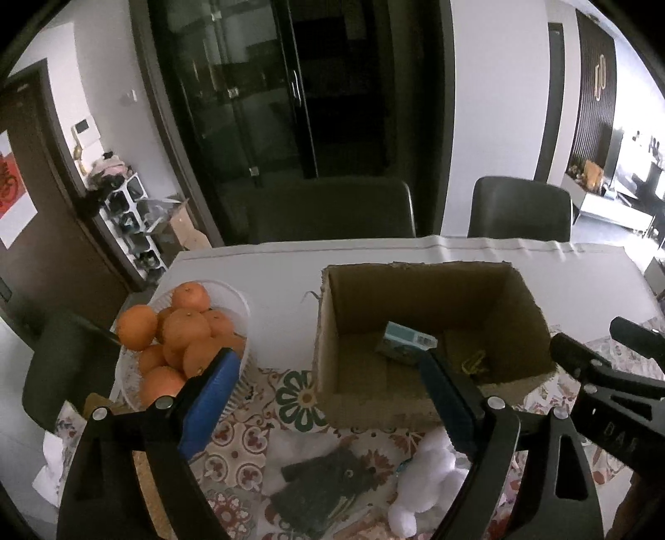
Q: What depth does the camera see the cardboard box at (428, 308) at? In centimetres, please.
A: about 31.1 cm
Q: Guess how far point (401, 88) is from the lens. In centimetres, please.
A: about 102.1 cm
Q: From this vantage point, how far off is point (295, 149)? In centimetres, please.
A: about 125.8 cm
Q: What is the depth value of point (335, 386)? In centimetres, please.
A: about 30.5 cm
Q: Judging by depth only, is point (246, 323) nearer to the viewer than point (259, 221)? Write 1 for yes and 0 for no.
A: 1
Q: What's the as-the-crow-flies distance from the cardboard box at (428, 308) to point (346, 320)? In centimetres, please.
A: about 11.2 cm
Q: Has point (346, 320) got more than 20 cm of space between it and the camera? Write 1 for yes and 0 for no.
A: 1
Q: Straight-line distance, point (295, 149) to point (242, 435)? In centimetres, please.
A: about 134.7 cm
